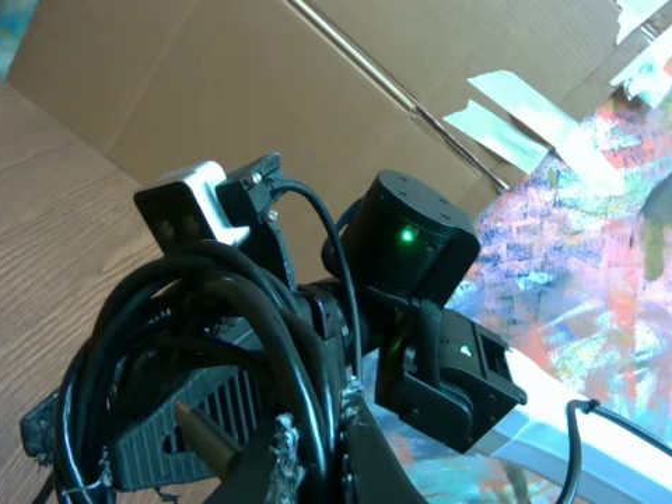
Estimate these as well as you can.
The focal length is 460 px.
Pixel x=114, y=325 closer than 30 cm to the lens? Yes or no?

Yes.

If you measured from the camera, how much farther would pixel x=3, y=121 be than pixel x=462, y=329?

43.1 cm.

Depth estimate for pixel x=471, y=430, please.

27.1 cm.

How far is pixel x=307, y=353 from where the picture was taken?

9.4 cm.

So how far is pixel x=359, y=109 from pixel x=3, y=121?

58.6 cm.

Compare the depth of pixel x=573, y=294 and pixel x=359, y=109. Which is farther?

Pixel x=573, y=294.

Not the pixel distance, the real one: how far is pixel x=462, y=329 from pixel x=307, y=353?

22.6 cm.

